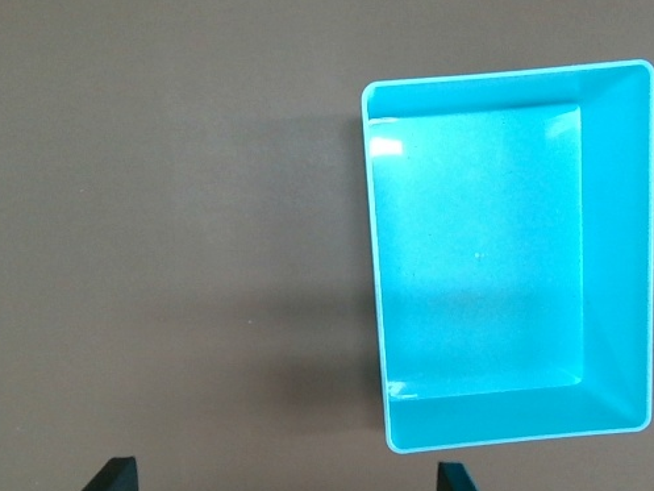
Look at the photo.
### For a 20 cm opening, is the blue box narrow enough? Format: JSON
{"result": false}

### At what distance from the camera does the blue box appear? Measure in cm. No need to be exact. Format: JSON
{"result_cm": 52}

